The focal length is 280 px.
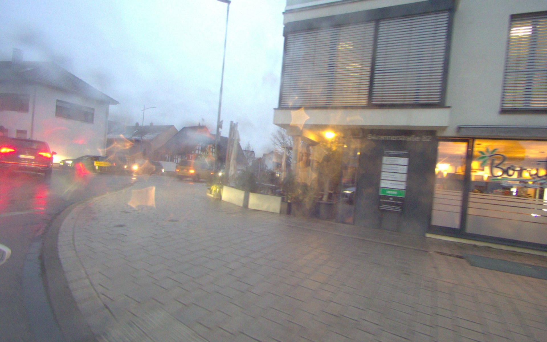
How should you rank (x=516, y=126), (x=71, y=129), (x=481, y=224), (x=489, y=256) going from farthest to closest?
1. (x=71, y=129)
2. (x=481, y=224)
3. (x=516, y=126)
4. (x=489, y=256)

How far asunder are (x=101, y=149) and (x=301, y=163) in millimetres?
30291

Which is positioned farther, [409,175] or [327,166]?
[327,166]

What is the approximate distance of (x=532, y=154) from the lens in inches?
371

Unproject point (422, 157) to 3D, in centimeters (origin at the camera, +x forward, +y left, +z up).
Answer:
(798, -420, 57)

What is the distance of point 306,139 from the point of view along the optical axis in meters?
10.6

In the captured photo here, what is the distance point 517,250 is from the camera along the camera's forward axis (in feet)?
23.1

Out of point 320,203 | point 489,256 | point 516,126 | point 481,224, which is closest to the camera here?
point 489,256

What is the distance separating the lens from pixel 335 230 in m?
7.49

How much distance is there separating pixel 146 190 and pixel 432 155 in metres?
9.97

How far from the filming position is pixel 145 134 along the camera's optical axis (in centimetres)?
5929

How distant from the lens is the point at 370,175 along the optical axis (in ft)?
28.0

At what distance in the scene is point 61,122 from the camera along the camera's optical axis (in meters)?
29.1

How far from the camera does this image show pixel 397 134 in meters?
8.22

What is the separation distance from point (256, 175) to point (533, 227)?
26.2 ft

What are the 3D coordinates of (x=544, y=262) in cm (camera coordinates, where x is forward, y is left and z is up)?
(627, -602, -179)

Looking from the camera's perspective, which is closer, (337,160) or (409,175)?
(409,175)

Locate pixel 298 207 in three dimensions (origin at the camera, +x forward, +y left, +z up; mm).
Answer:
(9269, -797, -905)

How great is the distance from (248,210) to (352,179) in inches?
165

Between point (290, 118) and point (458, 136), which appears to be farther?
point (290, 118)

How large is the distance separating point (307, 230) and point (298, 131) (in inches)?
147

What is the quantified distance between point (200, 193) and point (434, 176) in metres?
8.50

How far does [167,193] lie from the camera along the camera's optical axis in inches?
411
